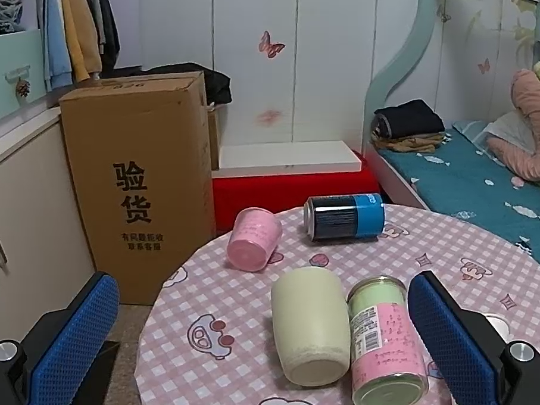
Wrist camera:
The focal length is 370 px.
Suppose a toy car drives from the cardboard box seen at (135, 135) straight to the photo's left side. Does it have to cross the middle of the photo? no
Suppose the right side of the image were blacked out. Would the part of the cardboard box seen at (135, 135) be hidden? no
